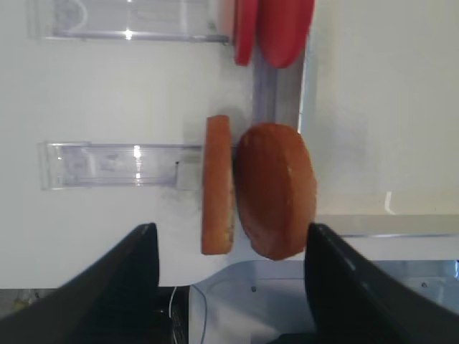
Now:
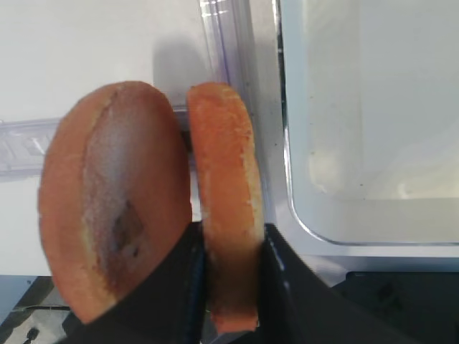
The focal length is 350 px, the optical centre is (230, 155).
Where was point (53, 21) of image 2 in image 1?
[157, 82]
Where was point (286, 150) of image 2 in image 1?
hidden
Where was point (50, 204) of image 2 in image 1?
[211, 155]
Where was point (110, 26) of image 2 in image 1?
[192, 91]
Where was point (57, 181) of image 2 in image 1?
[215, 145]
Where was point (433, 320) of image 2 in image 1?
out of view
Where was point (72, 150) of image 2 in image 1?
[219, 133]
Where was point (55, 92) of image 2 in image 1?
[140, 125]
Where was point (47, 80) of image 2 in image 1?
[138, 117]
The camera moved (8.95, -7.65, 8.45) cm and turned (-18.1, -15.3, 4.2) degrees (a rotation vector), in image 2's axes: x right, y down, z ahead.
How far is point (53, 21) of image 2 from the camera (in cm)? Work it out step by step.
Same point in image 1: (157, 82)
Lens distortion: small
Corrected for the turn = (157, 82) rotated by (18.1, 15.3, -4.2) degrees = (239, -40)
Parallax in x = 239 − 53 = 186 px
Pixels from centre = 239 − 230 = 9 px
Depth = (focal length × move right − pixels from centre × move ahead) / parallax = (350 × 8.95 − 9 × 8.45) / 186 = (3132.5 − 76.05) / 186 = 3056.45 / 186 = 16.4 cm
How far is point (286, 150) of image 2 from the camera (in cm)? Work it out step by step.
Same point in image 1: hidden, so can't triangulate
Depth ≈ 18.3 cm
